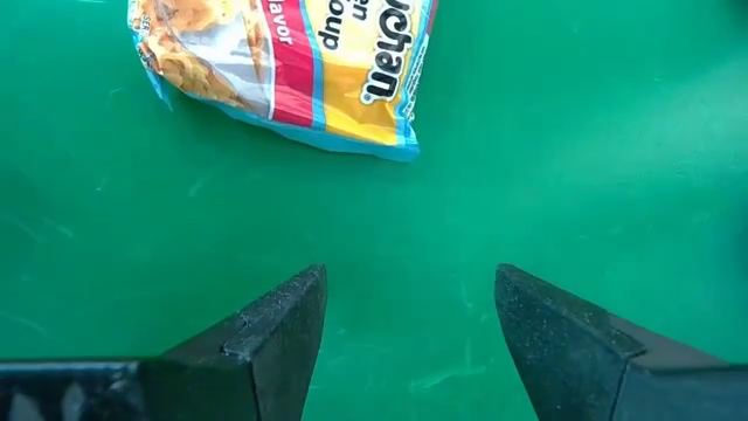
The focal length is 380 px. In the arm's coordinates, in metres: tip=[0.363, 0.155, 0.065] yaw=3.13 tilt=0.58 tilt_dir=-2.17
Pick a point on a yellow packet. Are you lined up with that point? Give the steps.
Yellow packet: at (292, 59)
Where the gripper would land: (352, 273)
Error right in the image ≈ -0.032 m
Error up in the image ≈ 0.081 m
Image right, in the arm's axes = (cos(yaw), sin(yaw)) = (cos(3.13), sin(3.13)) = (-1.000, 0.012)
Image up, in the arm's axes = (-sin(yaw), cos(yaw)) = (-0.012, -1.000)
Move = error right * image right + error up * image up = -0.032 * (-1.000, 0.012) + 0.081 * (-0.012, -1.000) = (0.031, -0.081) m
Goal = tip + move = (0.363, 0.155) + (0.031, -0.081) = (0.394, 0.074) m
Distance to move = sqrt(0.031^2 + (-0.081)^2) = 0.087 m
Lined up (within 0.02 m)? 0.087 >= 0.02, so no
